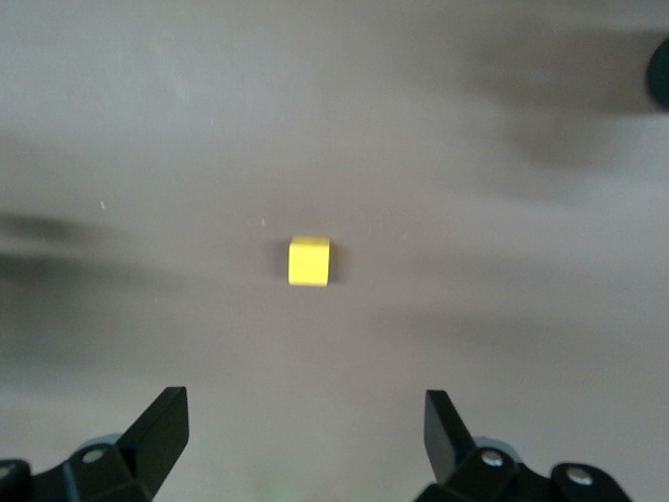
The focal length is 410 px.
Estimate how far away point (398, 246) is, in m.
0.548
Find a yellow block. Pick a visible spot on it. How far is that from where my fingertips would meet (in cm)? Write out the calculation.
Where the fingertips would meet: at (310, 400), depth ≈ 16.4 cm
Yellow block: at (309, 261), depth ≈ 50.5 cm
Ahead = object depth - fingertip depth = 50.5 - 16.4 = 34.1 cm
Right of the fingertips ≈ -2.3 cm
Down from the fingertips ≈ -4.8 cm
Total distance = √(ahead² + right² + down²) = √(34.1² + (-2.3)² + (-4.8)²) = 34.5 cm
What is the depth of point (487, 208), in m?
0.532
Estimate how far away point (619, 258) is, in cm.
54.1
